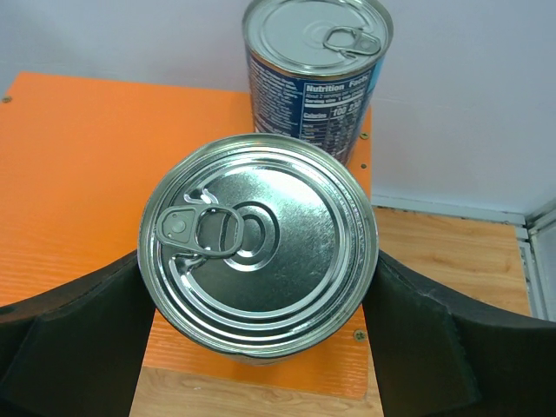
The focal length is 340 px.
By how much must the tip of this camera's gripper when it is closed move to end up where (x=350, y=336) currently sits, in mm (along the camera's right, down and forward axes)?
(56, 66, 71)

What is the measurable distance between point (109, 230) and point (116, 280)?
0.564 ft

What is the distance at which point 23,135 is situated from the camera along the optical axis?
0.297 m

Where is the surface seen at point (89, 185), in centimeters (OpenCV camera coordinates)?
(-15.1, -1.7, 27.3)

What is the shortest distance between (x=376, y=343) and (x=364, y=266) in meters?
0.029

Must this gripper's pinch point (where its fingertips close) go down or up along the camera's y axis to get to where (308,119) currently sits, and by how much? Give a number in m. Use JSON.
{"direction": "up", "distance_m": 0.072}

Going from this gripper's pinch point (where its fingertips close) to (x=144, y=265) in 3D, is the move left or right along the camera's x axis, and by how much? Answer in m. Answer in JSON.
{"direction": "left", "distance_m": 0.038}

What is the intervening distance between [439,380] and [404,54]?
1.337 ft

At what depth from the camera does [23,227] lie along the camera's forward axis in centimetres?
25.6

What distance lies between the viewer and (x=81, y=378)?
83 mm

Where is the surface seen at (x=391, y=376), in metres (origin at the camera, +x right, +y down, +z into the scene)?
(0.036, 0.053, 0.105)

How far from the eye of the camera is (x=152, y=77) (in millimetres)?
492

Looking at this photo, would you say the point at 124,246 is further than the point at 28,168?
No

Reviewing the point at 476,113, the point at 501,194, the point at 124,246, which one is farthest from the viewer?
the point at 501,194

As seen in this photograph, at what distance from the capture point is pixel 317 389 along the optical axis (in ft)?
0.677

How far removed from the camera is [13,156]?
0.286 metres

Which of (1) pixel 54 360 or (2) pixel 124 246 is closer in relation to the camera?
(1) pixel 54 360

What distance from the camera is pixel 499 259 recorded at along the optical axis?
1.976ft

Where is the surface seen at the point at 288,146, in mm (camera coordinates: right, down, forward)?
(5, -22, 127)

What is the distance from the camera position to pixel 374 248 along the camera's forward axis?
4.58 inches

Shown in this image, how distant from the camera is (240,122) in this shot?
0.995 ft

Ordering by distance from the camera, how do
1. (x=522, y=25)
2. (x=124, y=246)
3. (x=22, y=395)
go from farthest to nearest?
(x=522, y=25)
(x=124, y=246)
(x=22, y=395)

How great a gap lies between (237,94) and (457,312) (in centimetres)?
28.7

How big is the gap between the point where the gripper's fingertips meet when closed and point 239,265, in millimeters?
34

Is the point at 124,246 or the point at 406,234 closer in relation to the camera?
the point at 124,246

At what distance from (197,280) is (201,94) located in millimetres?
248
